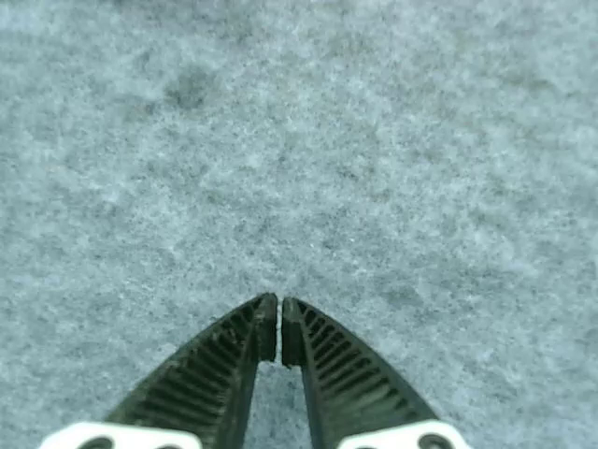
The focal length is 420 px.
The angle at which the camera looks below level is 80°.
